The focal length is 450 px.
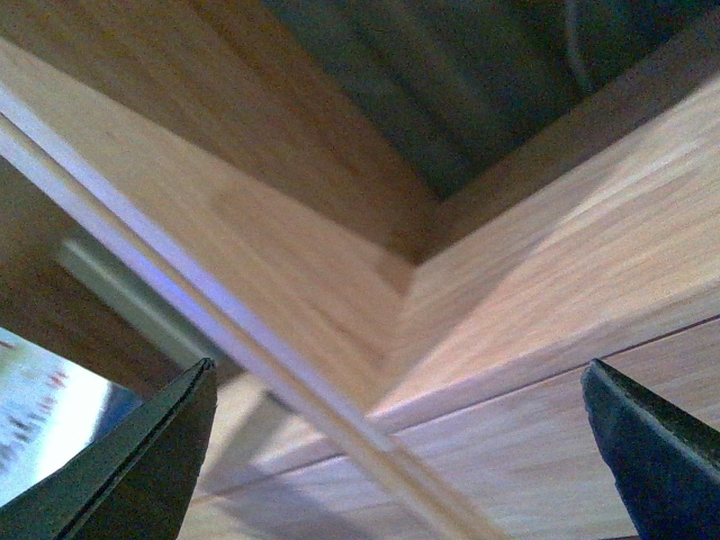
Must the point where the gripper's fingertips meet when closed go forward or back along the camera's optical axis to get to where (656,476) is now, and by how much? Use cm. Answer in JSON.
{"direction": "back", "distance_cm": 2.2}

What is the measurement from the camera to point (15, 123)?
0.694 ft

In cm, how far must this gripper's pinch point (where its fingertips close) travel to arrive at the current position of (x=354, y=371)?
19.3

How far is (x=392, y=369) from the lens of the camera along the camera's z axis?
305 millimetres

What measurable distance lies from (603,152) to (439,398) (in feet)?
0.717

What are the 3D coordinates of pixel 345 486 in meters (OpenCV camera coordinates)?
(-0.011, 0.161, 0.340)

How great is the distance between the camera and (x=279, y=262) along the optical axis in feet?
0.937

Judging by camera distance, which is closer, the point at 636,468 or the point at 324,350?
the point at 636,468

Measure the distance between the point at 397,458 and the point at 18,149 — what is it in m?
0.278

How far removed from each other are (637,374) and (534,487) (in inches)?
4.38

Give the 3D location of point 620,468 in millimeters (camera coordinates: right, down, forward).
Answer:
(51, 38, 88)

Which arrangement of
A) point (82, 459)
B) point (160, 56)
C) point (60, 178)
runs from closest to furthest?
point (82, 459)
point (60, 178)
point (160, 56)

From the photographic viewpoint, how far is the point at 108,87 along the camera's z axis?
251 mm

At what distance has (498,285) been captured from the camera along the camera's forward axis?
291 mm

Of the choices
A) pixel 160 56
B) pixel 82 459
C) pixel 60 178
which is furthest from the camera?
pixel 160 56

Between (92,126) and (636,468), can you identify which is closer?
(636,468)

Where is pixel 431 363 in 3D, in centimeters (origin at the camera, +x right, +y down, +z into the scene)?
(4.4, 5.5, 28.0)

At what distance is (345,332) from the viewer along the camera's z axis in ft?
0.986

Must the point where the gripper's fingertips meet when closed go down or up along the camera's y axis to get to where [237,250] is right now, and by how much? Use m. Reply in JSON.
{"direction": "up", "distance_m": 0.037}

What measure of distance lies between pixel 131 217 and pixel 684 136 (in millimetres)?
317

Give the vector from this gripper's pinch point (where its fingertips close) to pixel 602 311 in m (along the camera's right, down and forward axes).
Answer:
(0.105, -0.006, 0.107)

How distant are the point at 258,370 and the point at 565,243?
20.1 cm

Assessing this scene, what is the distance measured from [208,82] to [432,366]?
0.253 m

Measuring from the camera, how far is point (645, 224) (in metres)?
0.231

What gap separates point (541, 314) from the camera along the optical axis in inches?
9.27

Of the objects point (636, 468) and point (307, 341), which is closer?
point (636, 468)

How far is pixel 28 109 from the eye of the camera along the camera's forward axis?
210 millimetres
